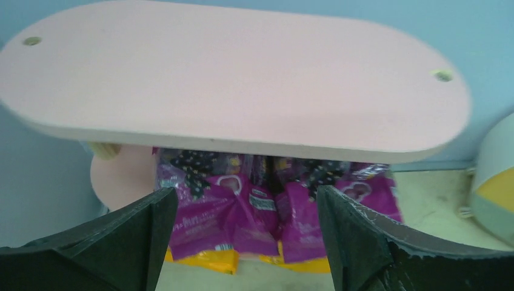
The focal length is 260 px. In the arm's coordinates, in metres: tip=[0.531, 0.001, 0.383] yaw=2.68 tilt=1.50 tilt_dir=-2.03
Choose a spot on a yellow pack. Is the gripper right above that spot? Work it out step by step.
Yellow pack: pixel (220, 260)
Going straight down, the gripper lands at: (247, 194)
Error right in the picture ≈ -0.039 m
Error up in the picture ≈ 0.041 m (measured parallel to the ground, though from here the point appears below the landing spot)
Picture right, in the arm's axes = (cos(yaw), sin(yaw)) = (cos(2.68), sin(2.68)) = (-0.895, 0.445)
Picture up, in the arm's axes = (-sin(yaw), cos(yaw)) = (-0.445, -0.895)
Move = error right × picture right + error up × picture up = -0.039 × (-0.895, 0.445) + 0.041 × (-0.445, -0.895) = (0.017, -0.054) m
Goal = tip + move = (0.531, 0.001) + (0.017, -0.054) = (0.548, -0.053) m
Length of the move = √(0.017² + (-0.054)²) = 0.057 m
Lined up (within 0.02 m)? 0.057 ≥ 0.02, so no
